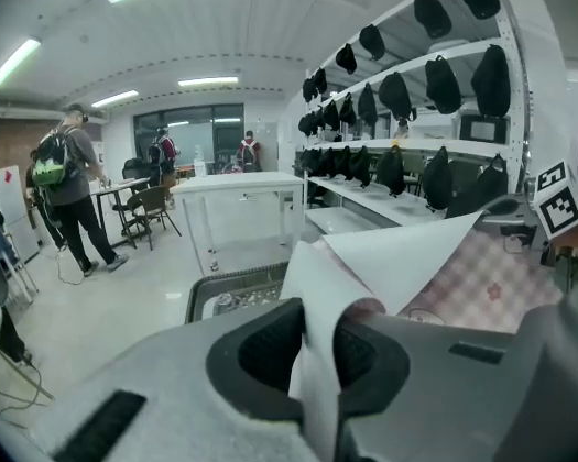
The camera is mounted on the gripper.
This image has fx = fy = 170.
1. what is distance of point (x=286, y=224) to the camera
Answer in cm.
221.9 centimeters
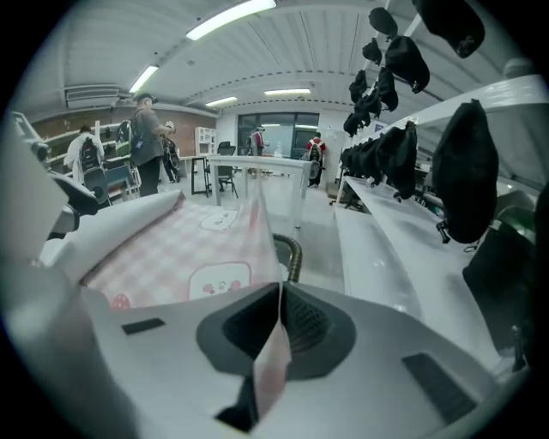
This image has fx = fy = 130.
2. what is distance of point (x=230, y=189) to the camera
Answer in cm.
273.1 centimeters
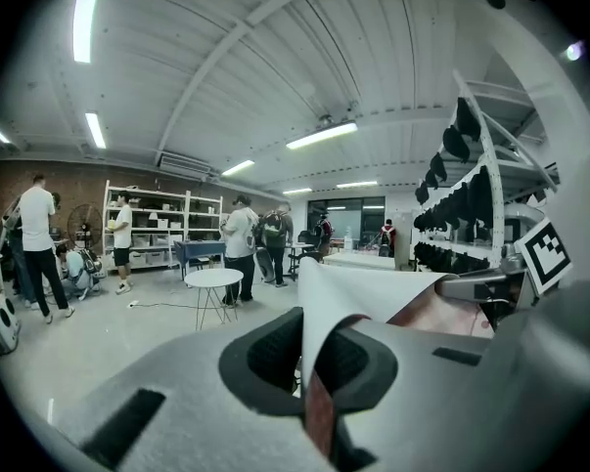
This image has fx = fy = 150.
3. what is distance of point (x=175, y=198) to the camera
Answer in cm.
308.8 centimeters
